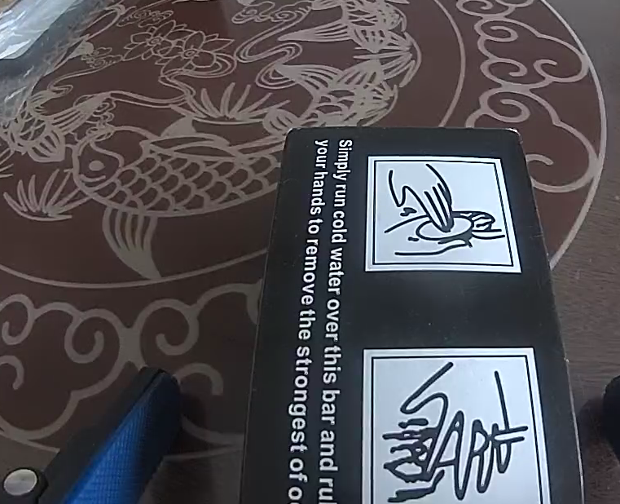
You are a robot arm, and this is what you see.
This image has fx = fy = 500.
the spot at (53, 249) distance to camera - 155 millimetres.
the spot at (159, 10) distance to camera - 238 millimetres.
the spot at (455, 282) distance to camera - 92 millimetres.
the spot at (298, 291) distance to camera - 95 millimetres.
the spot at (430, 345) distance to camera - 85 millimetres.
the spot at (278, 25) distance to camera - 211 millimetres.
